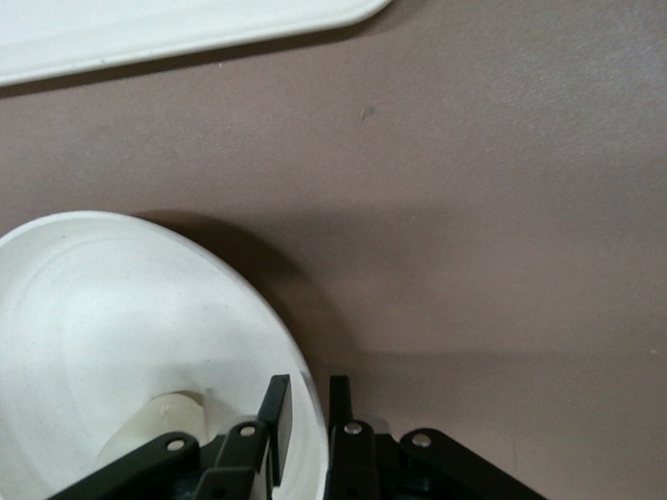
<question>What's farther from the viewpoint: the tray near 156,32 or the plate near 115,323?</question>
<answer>The plate.</answer>
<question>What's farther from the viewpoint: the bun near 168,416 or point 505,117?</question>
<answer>The bun near 168,416.</answer>
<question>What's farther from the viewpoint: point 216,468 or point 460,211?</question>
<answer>Point 460,211.</answer>
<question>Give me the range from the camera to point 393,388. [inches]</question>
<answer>7.1 inches.</answer>
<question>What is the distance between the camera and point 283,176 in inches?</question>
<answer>6.7 inches.</answer>
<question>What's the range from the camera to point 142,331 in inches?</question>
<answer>7.7 inches.</answer>
